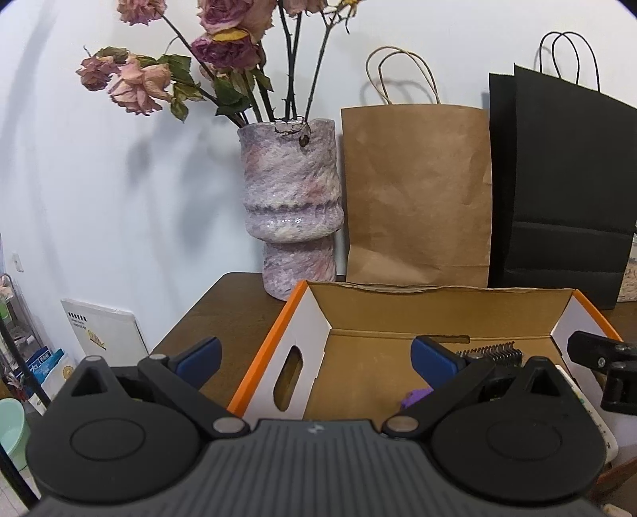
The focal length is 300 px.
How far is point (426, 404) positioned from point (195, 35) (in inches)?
22.94

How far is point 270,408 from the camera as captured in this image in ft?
0.63

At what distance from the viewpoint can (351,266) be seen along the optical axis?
428mm

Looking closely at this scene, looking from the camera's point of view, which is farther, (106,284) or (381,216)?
(106,284)

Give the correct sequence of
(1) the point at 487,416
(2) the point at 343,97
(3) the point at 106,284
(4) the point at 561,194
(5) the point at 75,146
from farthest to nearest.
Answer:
(3) the point at 106,284, (5) the point at 75,146, (2) the point at 343,97, (4) the point at 561,194, (1) the point at 487,416

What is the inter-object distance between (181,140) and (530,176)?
55.0 cm

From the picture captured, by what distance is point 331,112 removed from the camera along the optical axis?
401 millimetres

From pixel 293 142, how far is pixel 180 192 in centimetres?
30.1

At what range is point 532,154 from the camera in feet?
0.89

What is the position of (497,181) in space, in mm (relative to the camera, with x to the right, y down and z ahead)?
(244, -114, 335)

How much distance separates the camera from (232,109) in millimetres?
313

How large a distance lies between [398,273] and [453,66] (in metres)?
0.33

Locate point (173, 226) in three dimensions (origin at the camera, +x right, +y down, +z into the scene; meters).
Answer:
(-0.286, -0.080, 0.541)

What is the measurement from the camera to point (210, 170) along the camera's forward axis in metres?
0.48

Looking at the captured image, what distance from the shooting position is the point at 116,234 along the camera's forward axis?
0.58 m

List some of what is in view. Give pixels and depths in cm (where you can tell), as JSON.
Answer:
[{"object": "orange cardboard box", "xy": [270, 346], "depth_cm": 22.0}, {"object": "purple cap", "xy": [415, 397]}]

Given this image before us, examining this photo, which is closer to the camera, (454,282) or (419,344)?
(419,344)

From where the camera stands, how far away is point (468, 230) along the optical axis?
35.8 cm
